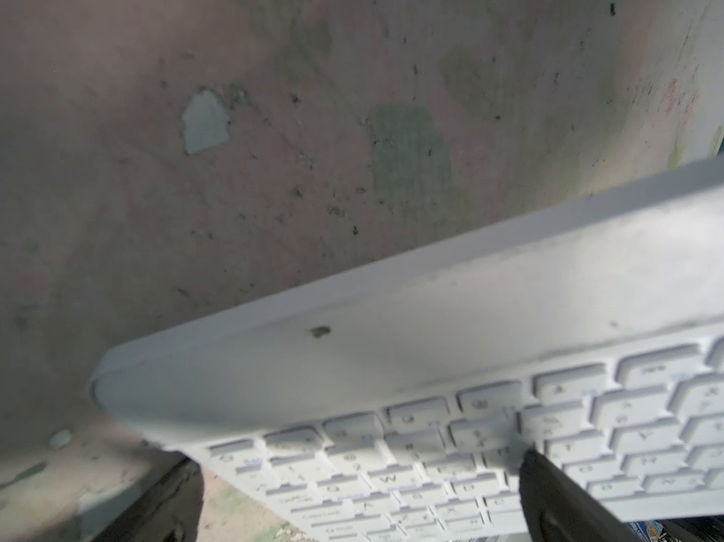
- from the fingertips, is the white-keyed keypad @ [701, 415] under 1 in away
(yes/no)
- No.
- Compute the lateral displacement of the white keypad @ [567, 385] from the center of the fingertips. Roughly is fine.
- 4 cm to the right.
